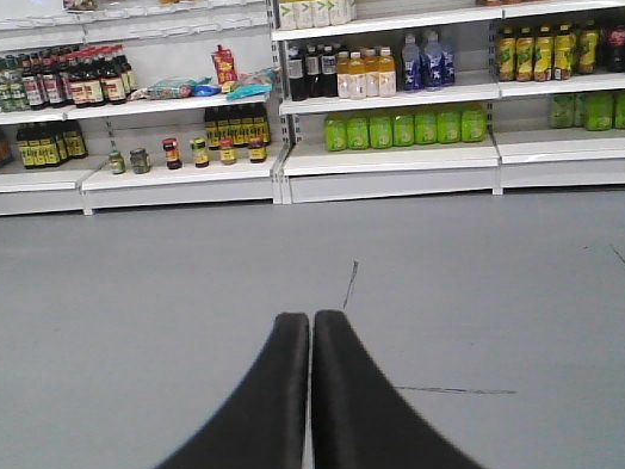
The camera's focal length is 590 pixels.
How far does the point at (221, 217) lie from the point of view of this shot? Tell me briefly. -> Somewhere near 2.50 meters.
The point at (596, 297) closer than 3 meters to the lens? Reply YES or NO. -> YES.
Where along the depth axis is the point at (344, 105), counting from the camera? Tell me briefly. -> 2.39 meters from the camera.
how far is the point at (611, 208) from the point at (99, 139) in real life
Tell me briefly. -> About 2.32 meters.
